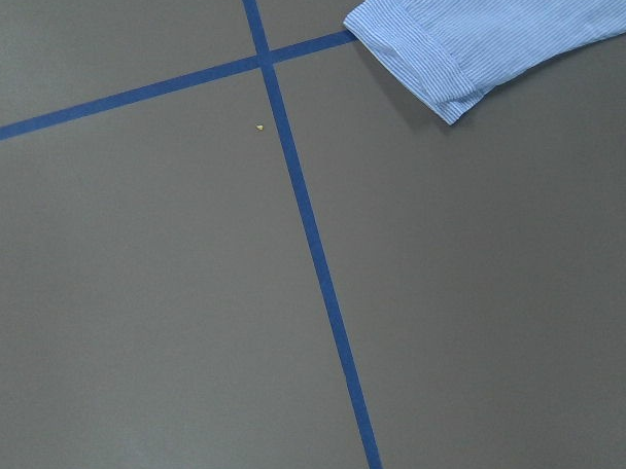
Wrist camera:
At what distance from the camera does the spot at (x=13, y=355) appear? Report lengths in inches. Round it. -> 15 in
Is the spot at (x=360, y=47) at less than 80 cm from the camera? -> Yep
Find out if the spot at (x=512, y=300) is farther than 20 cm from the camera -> Yep
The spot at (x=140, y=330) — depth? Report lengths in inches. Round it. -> 15 in
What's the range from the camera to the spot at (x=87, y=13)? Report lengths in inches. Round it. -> 15 in
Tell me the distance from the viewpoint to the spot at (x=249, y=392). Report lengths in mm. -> 375 mm
